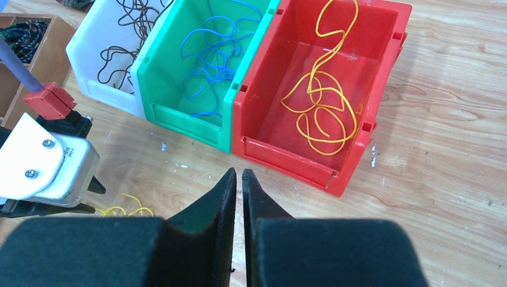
For alignment with the wooden tray at pixel (49, 65), is a rightward move of the end effector required?
no
Robot, how far are your fingertips from the plaid cloth at pixel (21, 35)?
about 441 mm
Left or right of the gripper: the red plastic bin at pixel (365, 53)?
right
